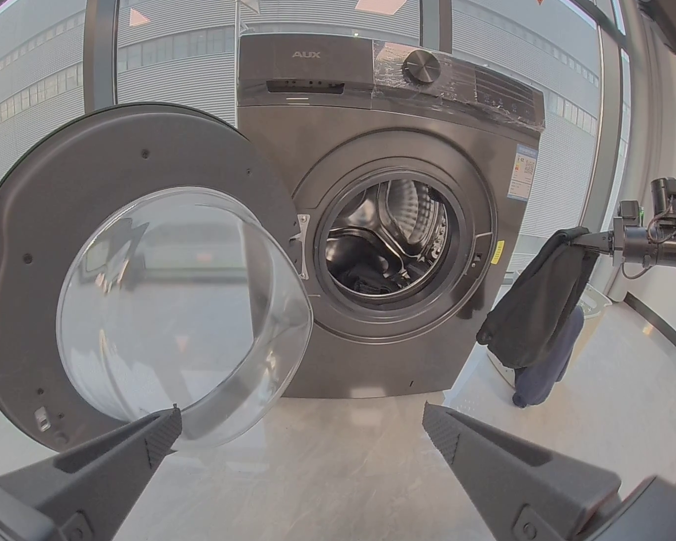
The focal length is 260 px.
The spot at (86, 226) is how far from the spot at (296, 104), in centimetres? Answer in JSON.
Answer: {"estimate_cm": 34.5}
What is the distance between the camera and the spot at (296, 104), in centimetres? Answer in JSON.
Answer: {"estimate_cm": 36.3}
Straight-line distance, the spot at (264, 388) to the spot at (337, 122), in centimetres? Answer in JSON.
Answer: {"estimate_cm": 42.0}
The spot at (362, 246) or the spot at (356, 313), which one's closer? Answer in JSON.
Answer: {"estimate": "spot at (356, 313)"}
